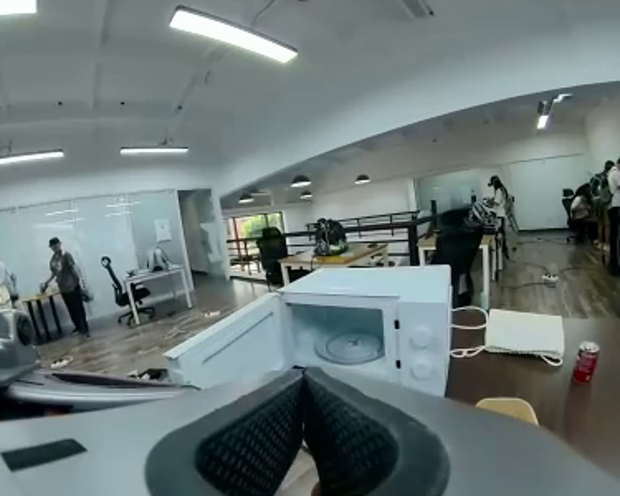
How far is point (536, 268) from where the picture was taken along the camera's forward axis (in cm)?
296.1

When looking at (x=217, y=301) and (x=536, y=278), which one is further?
(x=217, y=301)

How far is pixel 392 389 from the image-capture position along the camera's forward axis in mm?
83

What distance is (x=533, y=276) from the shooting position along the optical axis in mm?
2720

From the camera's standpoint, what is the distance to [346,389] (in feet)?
0.292

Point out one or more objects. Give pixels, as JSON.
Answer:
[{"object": "container", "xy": [506, 410]}]

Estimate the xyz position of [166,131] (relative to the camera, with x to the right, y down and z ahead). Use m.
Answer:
(-2.984, -2.416, 4.451)

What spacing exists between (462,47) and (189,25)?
8.598ft

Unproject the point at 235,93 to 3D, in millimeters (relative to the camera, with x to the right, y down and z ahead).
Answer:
(-1269, -2643, 3745)

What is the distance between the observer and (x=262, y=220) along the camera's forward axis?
5448mm

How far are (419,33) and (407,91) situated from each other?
726mm

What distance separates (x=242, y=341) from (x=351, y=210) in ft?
16.824

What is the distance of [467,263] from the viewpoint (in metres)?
1.735

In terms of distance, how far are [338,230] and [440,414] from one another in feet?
8.662

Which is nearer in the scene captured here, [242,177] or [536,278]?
[536,278]

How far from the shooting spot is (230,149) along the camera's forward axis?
494.7 cm

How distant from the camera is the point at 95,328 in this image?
3.183 m

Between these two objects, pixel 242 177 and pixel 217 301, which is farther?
pixel 242 177
